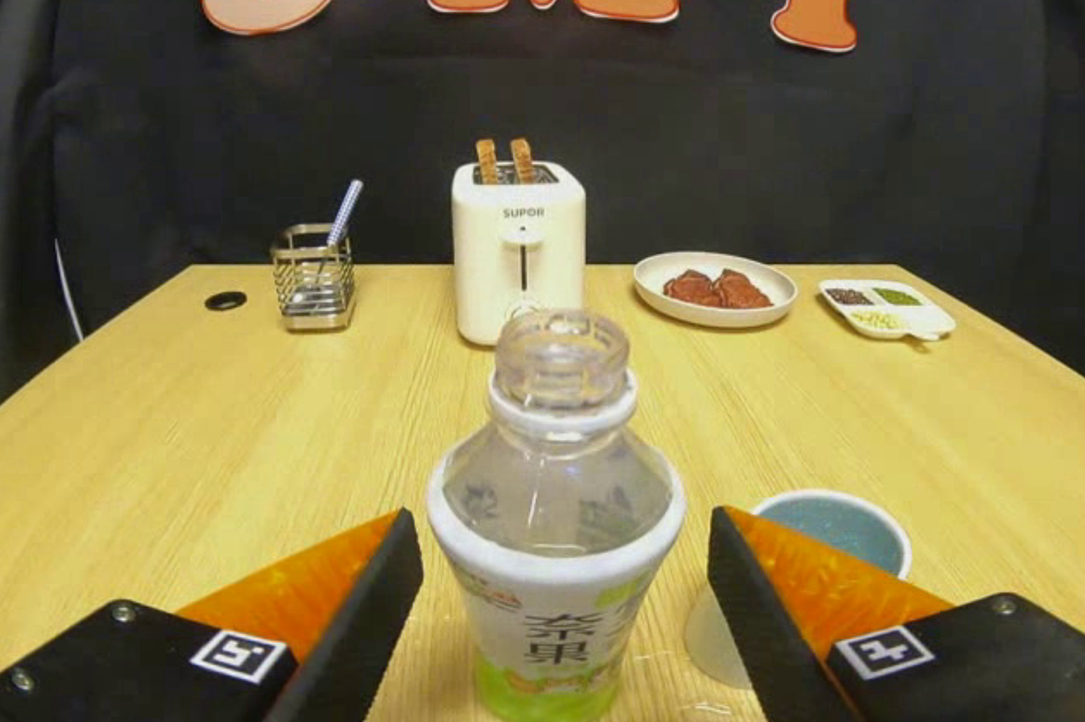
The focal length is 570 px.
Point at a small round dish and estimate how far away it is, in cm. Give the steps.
Location: (664, 263)
Edges: (635, 279), (794, 301)
Size in the image = √((794 − 635)² + (301 − 279)²) = 161 px
True size ≈ 18.6 cm
Distance from the camera = focal length × true size ÷ size in the image = 570 × 18.6 ÷ 161 = 65.9 cm
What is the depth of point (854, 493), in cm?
31.1
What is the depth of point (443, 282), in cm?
61.9
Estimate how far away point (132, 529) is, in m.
0.23
